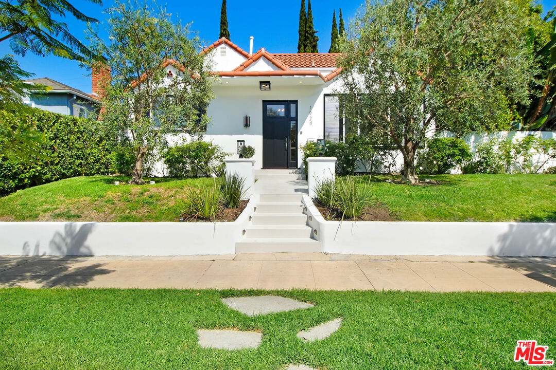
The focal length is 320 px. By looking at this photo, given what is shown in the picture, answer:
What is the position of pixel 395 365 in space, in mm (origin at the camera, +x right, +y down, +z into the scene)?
(1050, 1617, 2848)

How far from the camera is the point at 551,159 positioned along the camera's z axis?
39.8 feet

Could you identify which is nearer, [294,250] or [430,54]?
[294,250]

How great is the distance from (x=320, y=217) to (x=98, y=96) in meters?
7.02

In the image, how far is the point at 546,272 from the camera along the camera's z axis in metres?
5.58

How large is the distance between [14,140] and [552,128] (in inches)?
737

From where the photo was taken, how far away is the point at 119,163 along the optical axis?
1155 centimetres

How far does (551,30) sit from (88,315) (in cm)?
1827

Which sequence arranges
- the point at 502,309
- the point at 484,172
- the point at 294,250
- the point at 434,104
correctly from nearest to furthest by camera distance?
the point at 502,309
the point at 294,250
the point at 434,104
the point at 484,172

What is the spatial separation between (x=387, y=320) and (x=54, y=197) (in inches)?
335

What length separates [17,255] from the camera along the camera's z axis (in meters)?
6.86

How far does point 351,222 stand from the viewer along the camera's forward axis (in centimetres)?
671

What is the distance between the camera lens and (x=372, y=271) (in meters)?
5.62

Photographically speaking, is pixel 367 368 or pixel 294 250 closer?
pixel 367 368

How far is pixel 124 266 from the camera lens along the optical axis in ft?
19.8

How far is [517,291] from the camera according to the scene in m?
4.70

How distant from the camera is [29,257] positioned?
675 cm

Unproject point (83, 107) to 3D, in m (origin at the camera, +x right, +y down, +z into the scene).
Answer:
(-5.28, -2.10, 8.63)

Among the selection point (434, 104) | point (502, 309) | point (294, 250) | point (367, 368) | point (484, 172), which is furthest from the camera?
point (484, 172)

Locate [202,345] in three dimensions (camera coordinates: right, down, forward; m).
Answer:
(-0.76, 1.63, 3.22)

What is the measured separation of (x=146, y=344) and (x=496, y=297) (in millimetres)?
4473

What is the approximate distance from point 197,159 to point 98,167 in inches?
151

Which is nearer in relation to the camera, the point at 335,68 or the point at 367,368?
the point at 367,368
